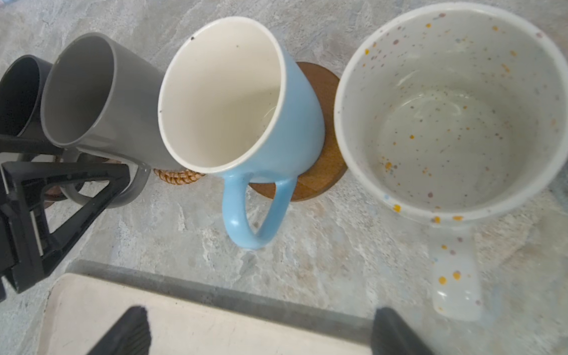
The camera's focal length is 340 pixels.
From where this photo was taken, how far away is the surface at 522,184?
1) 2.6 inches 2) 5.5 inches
2
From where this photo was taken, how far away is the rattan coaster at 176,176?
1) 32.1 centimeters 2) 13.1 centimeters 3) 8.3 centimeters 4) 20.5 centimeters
1
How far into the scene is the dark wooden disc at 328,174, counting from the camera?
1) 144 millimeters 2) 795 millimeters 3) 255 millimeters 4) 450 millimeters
3
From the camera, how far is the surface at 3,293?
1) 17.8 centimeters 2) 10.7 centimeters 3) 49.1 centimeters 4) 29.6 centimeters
1
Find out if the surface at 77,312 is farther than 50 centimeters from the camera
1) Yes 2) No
2
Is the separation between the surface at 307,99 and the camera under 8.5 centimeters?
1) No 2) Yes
1
